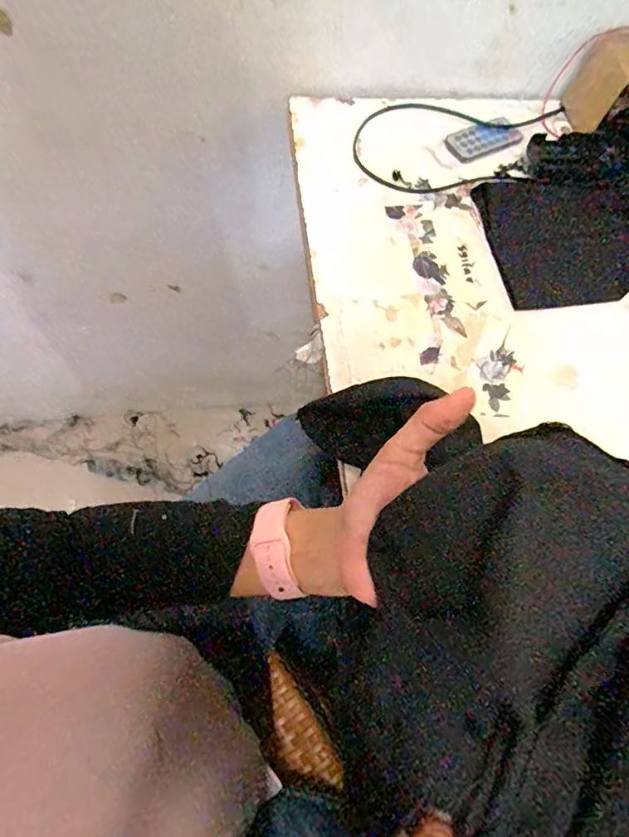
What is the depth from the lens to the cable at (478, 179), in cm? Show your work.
Edges: (371, 113), (554, 117)
Physical span parallel to the image plane ≈ 19.2 cm
Apparent span = √((554 − 371)² + (117 − 113)²) = 183 px
Focal length ≈ 490 px
Distance = focal length × physical span / apparent span = 490 × 19.2 / 183 = 51.4 cm
